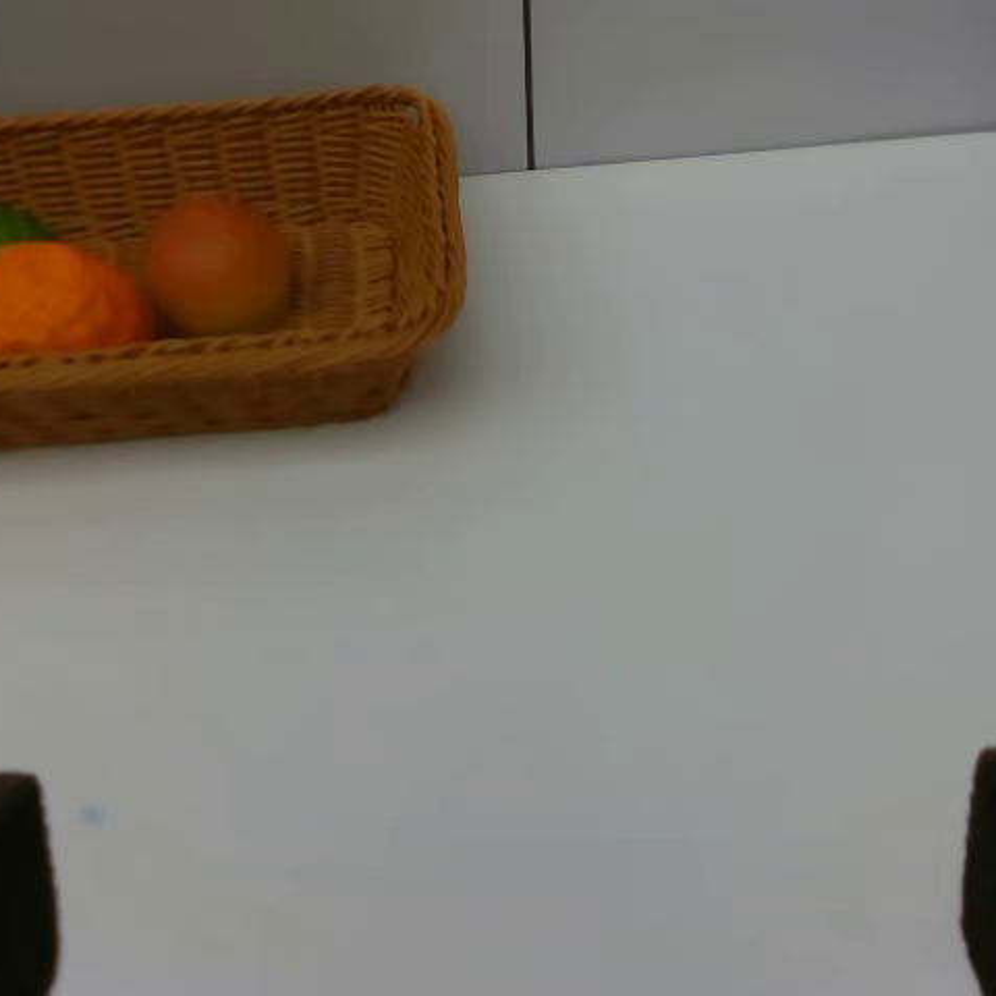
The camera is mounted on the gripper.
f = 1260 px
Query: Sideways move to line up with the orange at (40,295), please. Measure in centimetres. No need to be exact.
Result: left 16 cm
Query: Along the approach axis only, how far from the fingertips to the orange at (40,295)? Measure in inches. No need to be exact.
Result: about 15 in
